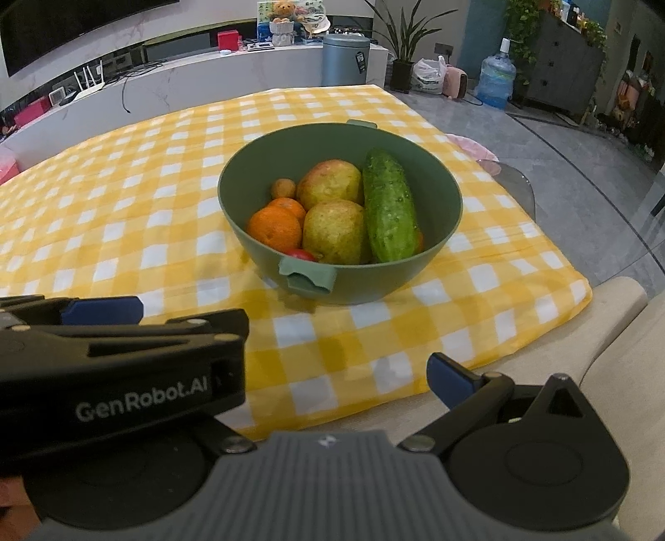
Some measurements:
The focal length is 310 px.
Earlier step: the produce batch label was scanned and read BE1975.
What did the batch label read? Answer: The batch label read BE1975.
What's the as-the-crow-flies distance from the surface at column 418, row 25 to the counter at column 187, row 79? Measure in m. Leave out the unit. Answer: 1.421
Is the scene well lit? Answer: Yes, the scene is evenly lit and the table is easy to see.
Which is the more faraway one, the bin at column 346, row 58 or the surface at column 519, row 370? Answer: bin at column 346, row 58
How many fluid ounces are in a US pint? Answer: There are 16 US fluid ounces in a US pint.
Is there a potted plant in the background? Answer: Yes, there is.
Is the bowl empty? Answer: No, the bowl has fruit and other produce in it.
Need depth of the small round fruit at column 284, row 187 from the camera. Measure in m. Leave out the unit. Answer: 0.291
